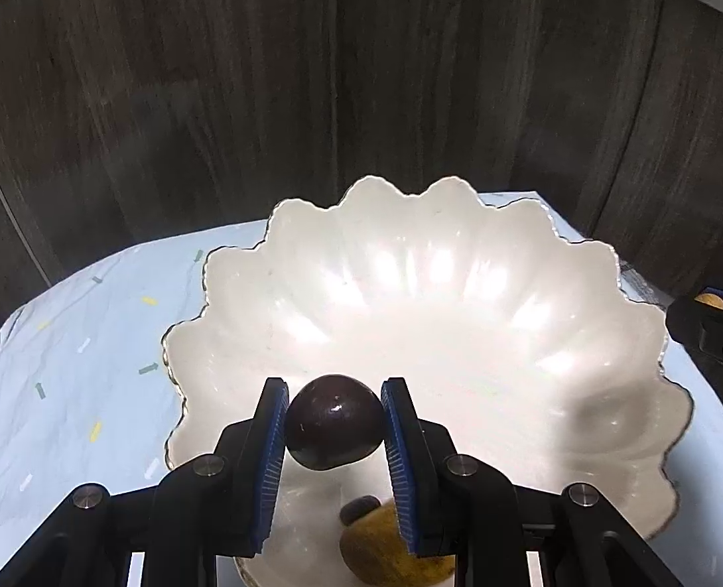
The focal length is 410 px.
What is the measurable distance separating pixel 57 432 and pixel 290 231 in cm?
20.9

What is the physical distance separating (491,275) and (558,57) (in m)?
0.24

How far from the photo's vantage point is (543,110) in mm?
362

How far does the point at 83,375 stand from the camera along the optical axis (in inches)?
9.19

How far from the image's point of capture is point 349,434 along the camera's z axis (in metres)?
0.10

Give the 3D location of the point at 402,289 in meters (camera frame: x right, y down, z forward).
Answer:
(0.029, -0.003, 0.286)

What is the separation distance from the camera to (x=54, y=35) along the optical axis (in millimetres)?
211

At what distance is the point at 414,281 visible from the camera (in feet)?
0.94

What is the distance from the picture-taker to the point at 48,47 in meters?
0.21

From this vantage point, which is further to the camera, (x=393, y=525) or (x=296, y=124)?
(x=296, y=124)

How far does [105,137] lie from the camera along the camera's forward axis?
0.31 m

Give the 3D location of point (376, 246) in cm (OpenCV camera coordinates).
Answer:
(1.1, -3.3, 28.4)

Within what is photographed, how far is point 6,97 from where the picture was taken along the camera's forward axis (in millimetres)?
206

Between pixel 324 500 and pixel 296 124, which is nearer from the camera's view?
pixel 324 500

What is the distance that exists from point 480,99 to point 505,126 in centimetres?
4.0

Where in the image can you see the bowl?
(572, 366)

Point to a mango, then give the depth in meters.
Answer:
(393, 555), 0.140 meters

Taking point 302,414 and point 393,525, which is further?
point 393,525

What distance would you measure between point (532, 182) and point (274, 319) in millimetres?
333
